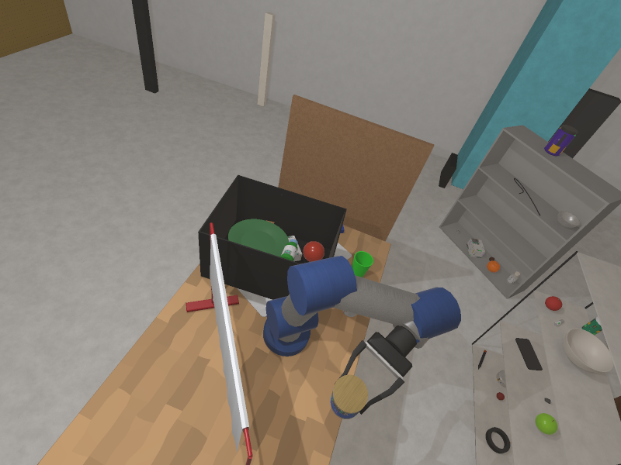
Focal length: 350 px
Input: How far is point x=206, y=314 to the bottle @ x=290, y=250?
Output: I get 0.33m.
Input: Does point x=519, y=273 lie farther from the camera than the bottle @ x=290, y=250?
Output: yes
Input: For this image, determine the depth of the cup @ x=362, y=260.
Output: Around 1.30m.
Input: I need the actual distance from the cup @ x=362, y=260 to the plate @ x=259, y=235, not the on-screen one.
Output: It's about 0.39m.
